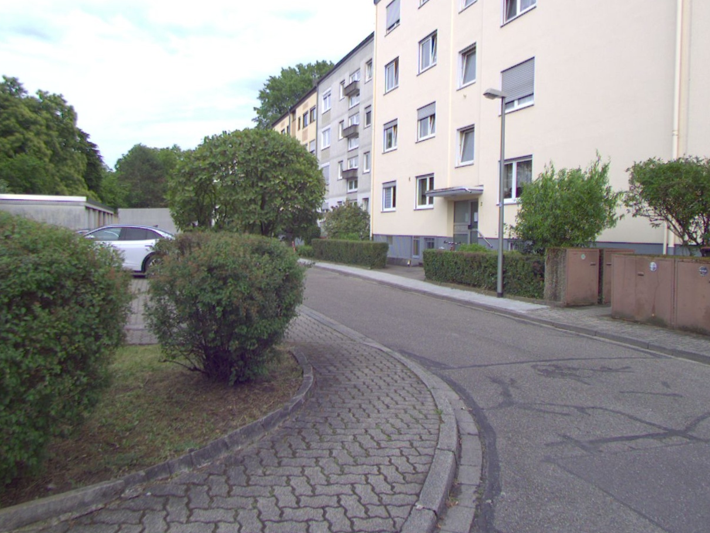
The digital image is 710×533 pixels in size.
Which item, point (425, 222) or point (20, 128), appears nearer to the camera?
point (425, 222)

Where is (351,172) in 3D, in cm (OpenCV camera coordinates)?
(-28, -588, 3767)

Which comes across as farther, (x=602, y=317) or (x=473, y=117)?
(x=473, y=117)

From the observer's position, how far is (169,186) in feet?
22.0

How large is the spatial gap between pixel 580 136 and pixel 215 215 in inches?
453

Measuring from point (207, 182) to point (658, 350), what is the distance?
248 inches

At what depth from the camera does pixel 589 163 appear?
1516 cm

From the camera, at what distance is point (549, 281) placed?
12233 mm

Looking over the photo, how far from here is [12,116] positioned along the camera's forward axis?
4465 cm

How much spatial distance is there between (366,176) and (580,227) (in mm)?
24044

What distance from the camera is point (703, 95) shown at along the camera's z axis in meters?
12.5

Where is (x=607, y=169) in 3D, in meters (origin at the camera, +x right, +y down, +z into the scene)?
(6.11, -2.28, 14.58)

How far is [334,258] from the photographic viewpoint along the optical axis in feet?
85.0

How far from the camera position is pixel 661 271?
31.6 ft

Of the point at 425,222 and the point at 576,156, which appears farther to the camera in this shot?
the point at 425,222

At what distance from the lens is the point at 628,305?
33.7ft

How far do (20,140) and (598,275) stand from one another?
45.7 meters

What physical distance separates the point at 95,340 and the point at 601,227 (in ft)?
33.2

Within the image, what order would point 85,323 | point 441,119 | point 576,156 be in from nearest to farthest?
point 85,323
point 576,156
point 441,119

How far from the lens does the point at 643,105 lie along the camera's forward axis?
13.6 m

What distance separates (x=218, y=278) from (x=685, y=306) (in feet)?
25.4

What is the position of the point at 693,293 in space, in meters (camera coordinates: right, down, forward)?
(5.01, 0.37, 9.10)

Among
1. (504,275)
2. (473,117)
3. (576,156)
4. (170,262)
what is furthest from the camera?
(473,117)
